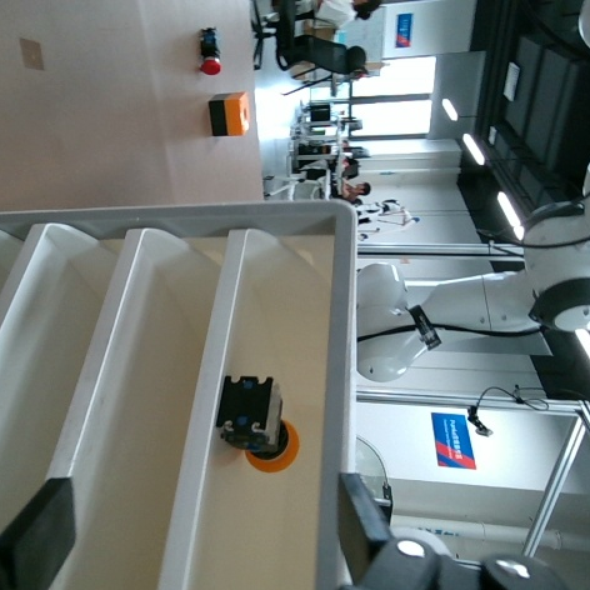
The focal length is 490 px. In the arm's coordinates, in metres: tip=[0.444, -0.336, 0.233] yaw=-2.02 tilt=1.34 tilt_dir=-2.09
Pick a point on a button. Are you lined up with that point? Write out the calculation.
Button: pixel (254, 421)
Going straight down, the gripper lands: left of the image
Gap right in the image ≈ 0.099 m
Gap up in the image ≈ -0.016 m
Image right, in the arm's axes = (cos(yaw), sin(yaw)) = (cos(-2.02), sin(-2.02)) = (-0.434, -0.901)
Image up, in the arm's axes = (-sin(yaw), cos(yaw)) = (0.901, -0.434)
Move = gap right × image right + gap up × image up = 0.099 × (-0.434, -0.901) + (-0.016) × (0.901, -0.434) = (-0.057, -0.082) m
Target = tip + move = (0.444, -0.336) + (-0.057, -0.082) = (0.387, -0.418) m
Distance to move = √((-0.057)² + (-0.082)²) = 0.100 m
Lined up (within 0.02 m)? 0.100 ≥ 0.02, so no
